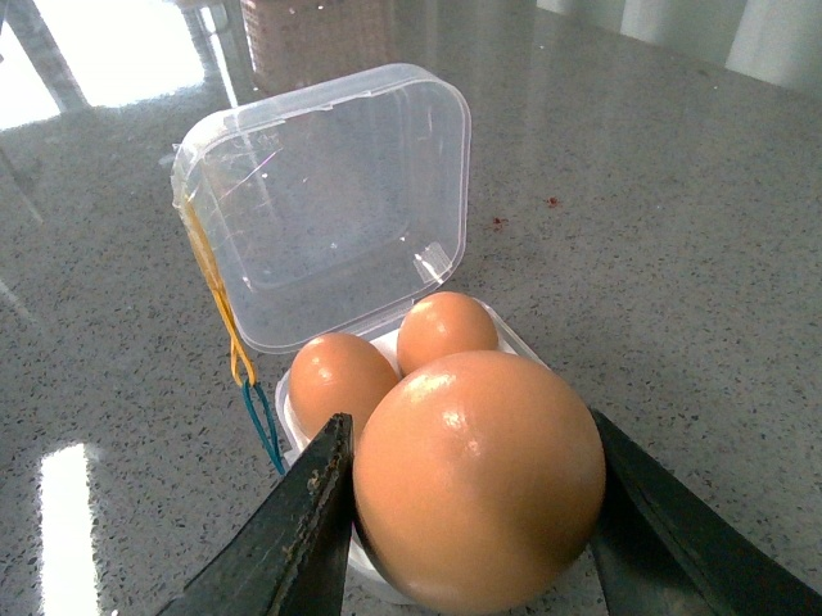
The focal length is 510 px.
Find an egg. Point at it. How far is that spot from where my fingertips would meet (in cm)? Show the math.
Where the fingertips would meet: pixel (452, 429), depth: about 10.0 cm
Egg: pixel (480, 458), depth: about 7.5 cm
Forward = object depth - fingertip depth = 7.5 - 10.0 = -2.5 cm
Right of the fingertips: about 0.2 cm
Down from the fingertips: about -0.1 cm
Total distance = sqrt(forward^2 + right^2 + down^2) = sqrt((-2.5)^2 + 0.2^2 + (-0.1)^2) = 2.5 cm
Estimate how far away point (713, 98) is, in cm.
46.3
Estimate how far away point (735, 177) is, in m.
0.364
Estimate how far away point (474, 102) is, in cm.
51.0
